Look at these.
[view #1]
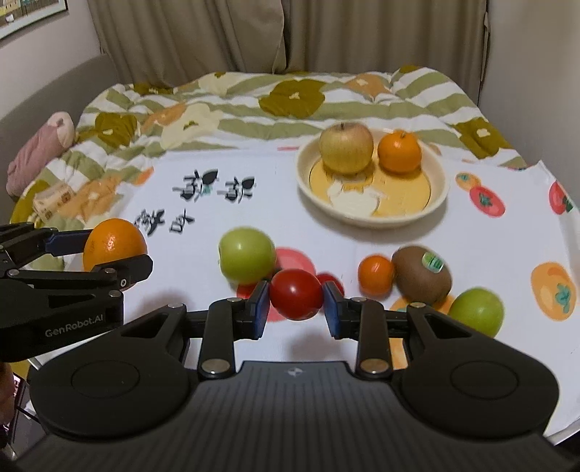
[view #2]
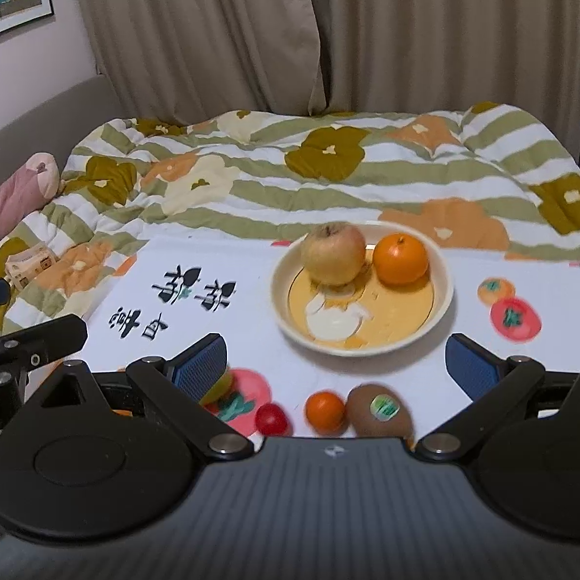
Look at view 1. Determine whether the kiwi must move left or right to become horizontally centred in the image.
left

